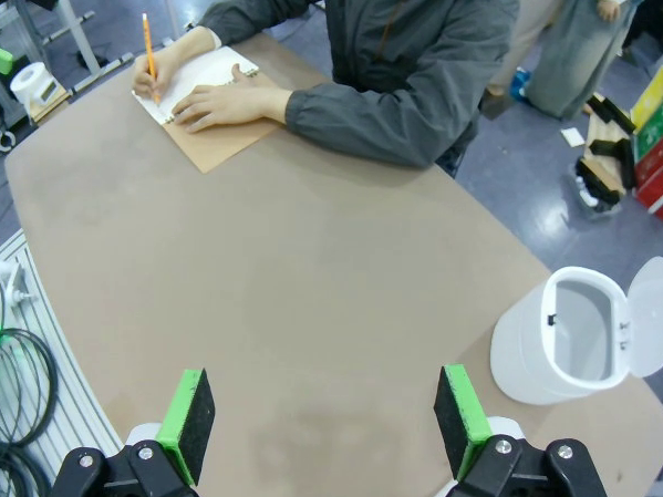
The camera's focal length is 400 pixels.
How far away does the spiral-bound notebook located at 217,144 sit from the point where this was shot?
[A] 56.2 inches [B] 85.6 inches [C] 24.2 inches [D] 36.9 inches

[C]

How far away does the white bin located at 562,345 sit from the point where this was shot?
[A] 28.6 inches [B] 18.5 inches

[B]

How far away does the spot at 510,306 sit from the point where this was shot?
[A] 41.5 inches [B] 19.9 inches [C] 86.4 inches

[B]

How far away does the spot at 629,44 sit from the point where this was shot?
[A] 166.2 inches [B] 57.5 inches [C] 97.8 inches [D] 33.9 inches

[C]

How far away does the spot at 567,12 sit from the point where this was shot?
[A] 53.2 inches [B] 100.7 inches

[A]

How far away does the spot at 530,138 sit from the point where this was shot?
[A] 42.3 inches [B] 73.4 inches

[B]

